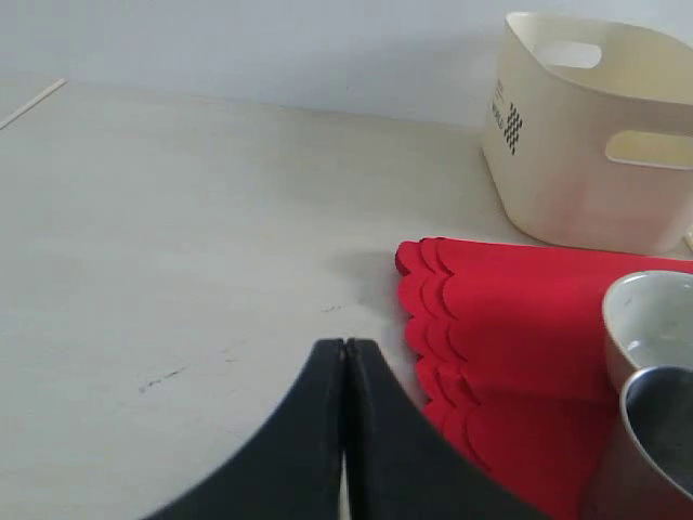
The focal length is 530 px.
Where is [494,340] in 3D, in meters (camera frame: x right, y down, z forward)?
(0.098, 0.068, 0.349)

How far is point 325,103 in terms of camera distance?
0.664 m

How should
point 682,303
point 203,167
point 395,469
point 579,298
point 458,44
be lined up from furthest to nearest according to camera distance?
point 458,44
point 203,167
point 579,298
point 682,303
point 395,469

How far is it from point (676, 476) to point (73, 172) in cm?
50.6

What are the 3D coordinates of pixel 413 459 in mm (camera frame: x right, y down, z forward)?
(9, 30, 72)

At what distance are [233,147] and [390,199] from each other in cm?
18.1

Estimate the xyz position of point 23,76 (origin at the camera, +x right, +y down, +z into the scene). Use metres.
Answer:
(-0.396, -0.197, 0.664)

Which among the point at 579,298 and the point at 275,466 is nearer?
the point at 275,466

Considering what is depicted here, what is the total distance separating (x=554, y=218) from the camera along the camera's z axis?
45.0 cm

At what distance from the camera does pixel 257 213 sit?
47.0 cm

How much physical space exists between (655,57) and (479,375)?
1.408ft

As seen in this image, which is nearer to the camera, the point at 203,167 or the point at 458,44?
the point at 203,167

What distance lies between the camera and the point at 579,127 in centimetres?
39.9

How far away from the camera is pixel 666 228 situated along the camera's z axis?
0.445m

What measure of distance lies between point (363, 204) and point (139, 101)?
12.75 inches

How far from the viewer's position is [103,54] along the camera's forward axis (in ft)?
2.126

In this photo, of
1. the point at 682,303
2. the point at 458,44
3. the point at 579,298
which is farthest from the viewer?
the point at 458,44

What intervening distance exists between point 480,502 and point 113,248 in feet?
1.318

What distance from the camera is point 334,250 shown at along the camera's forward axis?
436 millimetres

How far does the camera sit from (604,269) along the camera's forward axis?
1.365ft

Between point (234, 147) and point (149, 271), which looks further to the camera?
point (234, 147)

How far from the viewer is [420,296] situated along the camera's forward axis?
37.8 cm

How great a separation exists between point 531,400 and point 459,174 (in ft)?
0.966
